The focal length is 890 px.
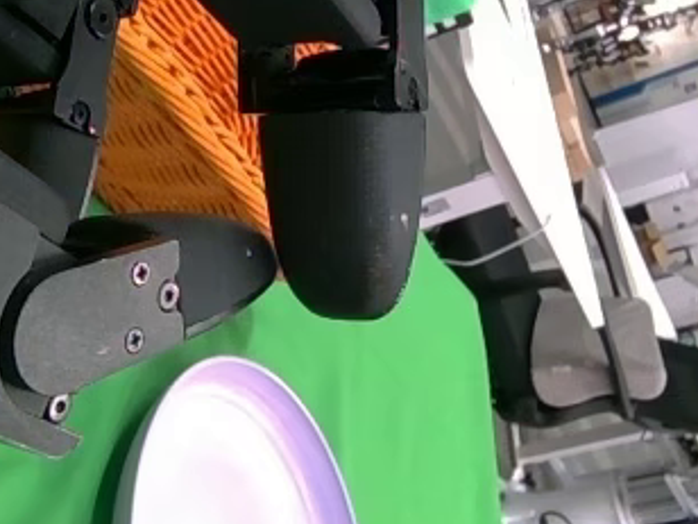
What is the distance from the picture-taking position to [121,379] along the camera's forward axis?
0.39 m

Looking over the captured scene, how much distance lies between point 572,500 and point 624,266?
74.7 centimetres

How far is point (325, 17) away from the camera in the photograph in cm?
14.8

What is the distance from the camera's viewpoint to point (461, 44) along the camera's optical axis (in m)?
1.16

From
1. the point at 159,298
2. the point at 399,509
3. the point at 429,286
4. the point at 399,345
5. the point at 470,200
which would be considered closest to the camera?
the point at 159,298

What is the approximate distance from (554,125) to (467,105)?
56.2cm

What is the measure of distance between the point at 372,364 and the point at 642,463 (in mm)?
2442

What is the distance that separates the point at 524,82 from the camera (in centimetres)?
158.9

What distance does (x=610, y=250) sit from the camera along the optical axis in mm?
2476

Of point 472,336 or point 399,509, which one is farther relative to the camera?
point 472,336

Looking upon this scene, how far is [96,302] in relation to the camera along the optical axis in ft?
0.40

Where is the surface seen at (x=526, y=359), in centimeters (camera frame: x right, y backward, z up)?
(39.8, -207.7, -21.4)

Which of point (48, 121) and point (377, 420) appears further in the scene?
point (377, 420)

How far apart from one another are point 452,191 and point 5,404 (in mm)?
1310

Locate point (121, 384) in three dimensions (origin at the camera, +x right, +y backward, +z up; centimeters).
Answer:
(-9.9, -39.1, -5.2)

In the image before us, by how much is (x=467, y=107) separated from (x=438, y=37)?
147 millimetres

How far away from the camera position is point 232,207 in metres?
0.38

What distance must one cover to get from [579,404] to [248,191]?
178.2cm

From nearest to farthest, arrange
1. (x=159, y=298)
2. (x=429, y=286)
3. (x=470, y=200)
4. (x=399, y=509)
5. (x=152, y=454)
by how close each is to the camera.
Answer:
1. (x=159, y=298)
2. (x=152, y=454)
3. (x=399, y=509)
4. (x=429, y=286)
5. (x=470, y=200)

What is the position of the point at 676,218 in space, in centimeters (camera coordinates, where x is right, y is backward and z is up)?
(202.9, -566.0, 27.9)

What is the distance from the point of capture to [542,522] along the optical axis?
9.069ft

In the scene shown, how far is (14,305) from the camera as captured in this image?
0.364 feet

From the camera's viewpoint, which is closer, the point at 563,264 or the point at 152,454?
the point at 152,454
